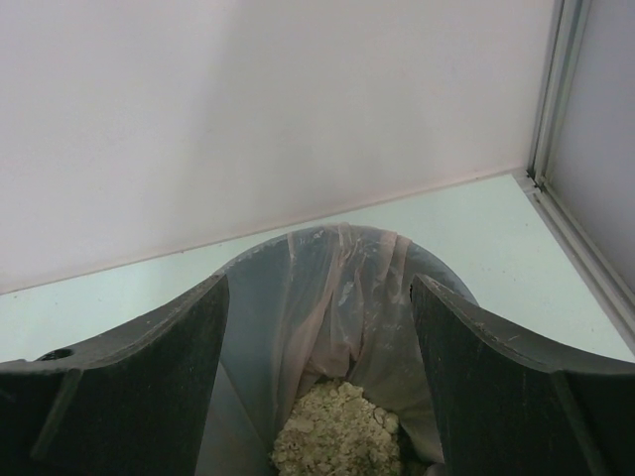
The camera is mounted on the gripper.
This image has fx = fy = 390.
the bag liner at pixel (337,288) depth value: 12.9 in
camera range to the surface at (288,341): 14.5 in
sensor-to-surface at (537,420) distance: 2.5 in
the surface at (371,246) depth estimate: 11.9 in
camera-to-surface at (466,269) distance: 23.3 in
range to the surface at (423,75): 22.8 in
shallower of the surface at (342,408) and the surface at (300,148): the surface at (342,408)
